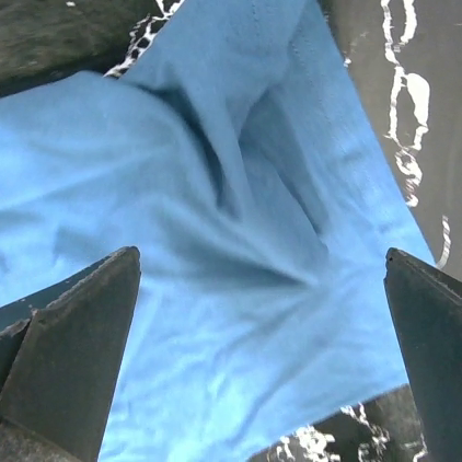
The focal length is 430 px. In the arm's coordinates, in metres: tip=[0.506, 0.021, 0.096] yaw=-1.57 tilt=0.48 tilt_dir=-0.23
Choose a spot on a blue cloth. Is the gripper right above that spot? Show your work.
Blue cloth: at (230, 160)
Where the gripper would land: (245, 189)
Error right in the image ≈ -0.007 m
Error up in the image ≈ 0.019 m
Image right, in the arm's axes = (cos(yaw), sin(yaw)) = (cos(-1.57), sin(-1.57)) = (0.001, -1.000)
Image up, in the arm's axes = (-sin(yaw), cos(yaw)) = (1.000, 0.001)
Move = error right × image right + error up × image up = -0.007 × (0.001, -1.000) + 0.019 × (1.000, 0.001) = (0.019, 0.007) m
New position = tip + move = (0.506, 0.021) + (0.019, 0.007) = (0.525, 0.028) m
Length of the move = √(0.019² + 0.007²) = 0.02025 m
Lined up (within 0.02 m)? 0.02025 ≥ 0.02, so no
